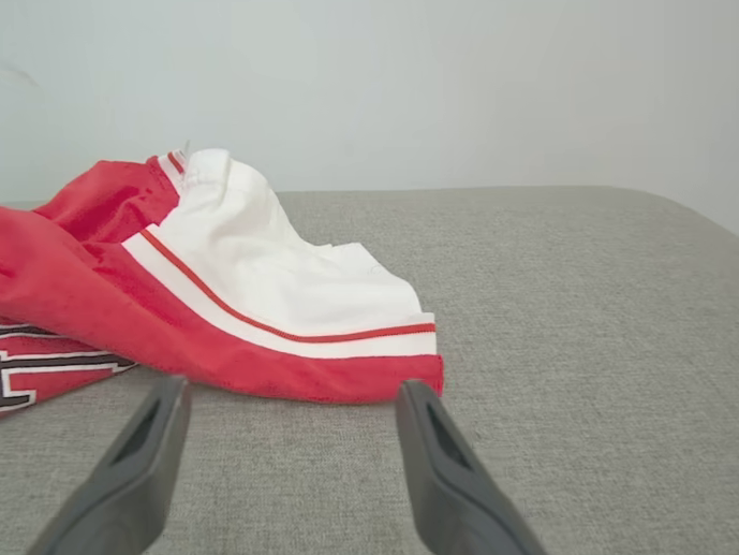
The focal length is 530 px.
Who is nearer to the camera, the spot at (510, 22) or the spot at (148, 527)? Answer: spot at (148, 527)
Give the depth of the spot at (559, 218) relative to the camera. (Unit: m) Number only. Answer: 0.399
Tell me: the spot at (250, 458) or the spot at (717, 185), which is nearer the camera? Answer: spot at (250, 458)
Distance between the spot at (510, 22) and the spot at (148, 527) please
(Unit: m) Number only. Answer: 0.601
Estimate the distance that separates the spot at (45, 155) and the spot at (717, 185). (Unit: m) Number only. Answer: 0.794
